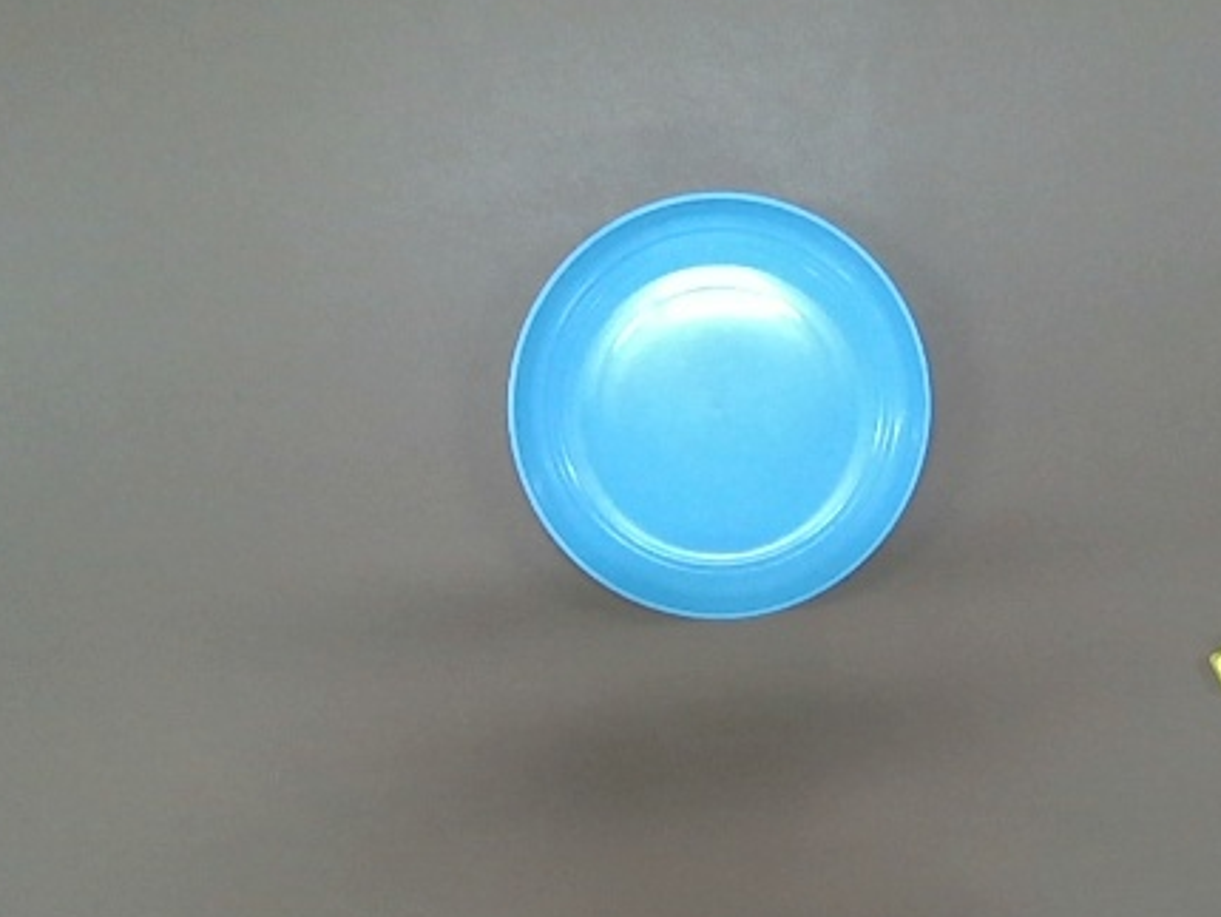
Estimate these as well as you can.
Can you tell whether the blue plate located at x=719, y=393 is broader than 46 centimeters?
No.

